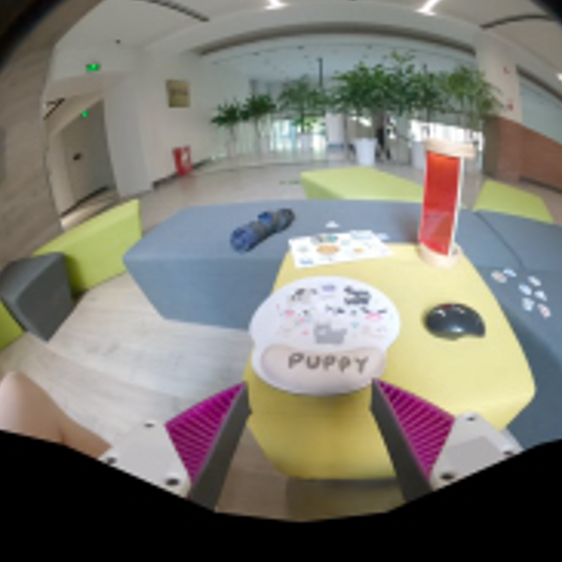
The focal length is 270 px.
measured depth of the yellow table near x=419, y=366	300 mm.
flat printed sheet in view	Yes.
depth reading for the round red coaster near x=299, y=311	No round red coaster in view.
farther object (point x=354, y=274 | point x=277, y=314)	Point x=354, y=274.
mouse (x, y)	x=452, y=323
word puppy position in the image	x=327, y=363
